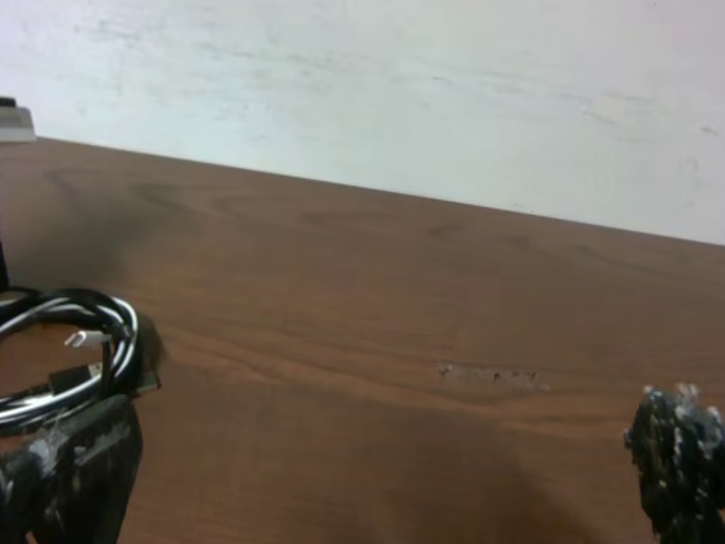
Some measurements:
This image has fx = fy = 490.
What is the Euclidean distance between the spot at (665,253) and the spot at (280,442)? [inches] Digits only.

18.9

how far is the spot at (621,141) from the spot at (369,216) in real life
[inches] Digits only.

11.4

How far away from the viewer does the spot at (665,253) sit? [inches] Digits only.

21.3

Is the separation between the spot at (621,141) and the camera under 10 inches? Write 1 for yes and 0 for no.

0

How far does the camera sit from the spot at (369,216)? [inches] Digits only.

21.7

